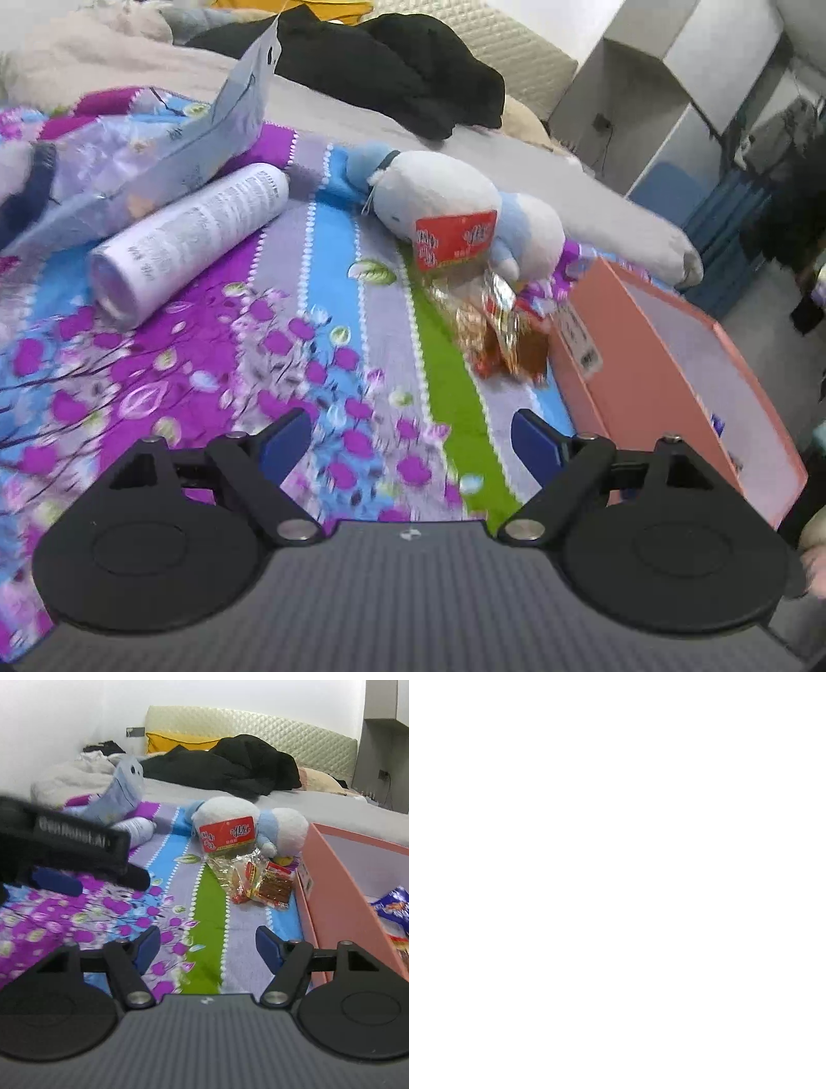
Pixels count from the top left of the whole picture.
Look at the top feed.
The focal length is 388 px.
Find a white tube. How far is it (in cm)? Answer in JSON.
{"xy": [191, 235], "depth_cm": 22.5}
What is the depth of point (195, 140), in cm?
20.1
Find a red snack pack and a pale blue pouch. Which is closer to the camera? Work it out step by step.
Red snack pack: pixel (455, 238), depth ≈ 35.0 cm
Pale blue pouch: pixel (216, 134), depth ≈ 21.7 cm
Compare the depths: 21.7 < 35.0
Answer: pale blue pouch
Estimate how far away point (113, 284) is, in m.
0.18
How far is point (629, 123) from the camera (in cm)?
173.2
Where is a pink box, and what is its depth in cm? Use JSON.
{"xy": [665, 362], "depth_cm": 25.8}
